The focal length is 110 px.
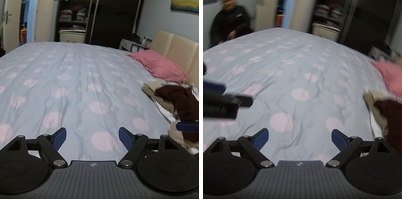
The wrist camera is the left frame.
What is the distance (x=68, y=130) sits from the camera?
0.33 m

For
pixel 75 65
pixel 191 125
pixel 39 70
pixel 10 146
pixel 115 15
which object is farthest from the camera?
pixel 115 15

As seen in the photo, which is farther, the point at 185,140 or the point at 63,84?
the point at 63,84

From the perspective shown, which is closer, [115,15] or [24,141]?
[24,141]

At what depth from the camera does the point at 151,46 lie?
1.54 meters

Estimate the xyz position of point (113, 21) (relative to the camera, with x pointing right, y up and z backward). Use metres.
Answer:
(0.290, 1.522, -1.868)

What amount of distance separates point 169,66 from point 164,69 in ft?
0.27

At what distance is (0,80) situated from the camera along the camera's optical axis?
0.45m

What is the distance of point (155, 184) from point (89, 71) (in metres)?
0.69

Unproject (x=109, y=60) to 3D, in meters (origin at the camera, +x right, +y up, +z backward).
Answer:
(0.089, 0.333, -0.959)

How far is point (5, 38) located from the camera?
3.687 ft

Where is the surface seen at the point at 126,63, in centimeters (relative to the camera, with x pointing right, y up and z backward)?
(25.3, 33.2, -101.6)

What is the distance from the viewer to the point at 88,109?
41.8cm

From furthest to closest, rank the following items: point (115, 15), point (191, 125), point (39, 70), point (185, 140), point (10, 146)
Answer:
1. point (115, 15)
2. point (39, 70)
3. point (185, 140)
4. point (191, 125)
5. point (10, 146)

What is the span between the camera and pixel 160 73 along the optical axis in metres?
0.91

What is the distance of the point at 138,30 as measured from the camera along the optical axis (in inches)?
77.79

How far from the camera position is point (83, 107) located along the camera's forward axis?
419 mm

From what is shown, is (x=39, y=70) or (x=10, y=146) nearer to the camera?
(x=10, y=146)

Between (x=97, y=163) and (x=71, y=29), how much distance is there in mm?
2459

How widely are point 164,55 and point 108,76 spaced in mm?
1129

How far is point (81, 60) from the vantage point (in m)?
0.82

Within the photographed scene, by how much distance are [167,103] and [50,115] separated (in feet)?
1.68

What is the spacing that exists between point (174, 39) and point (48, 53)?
146.0 cm
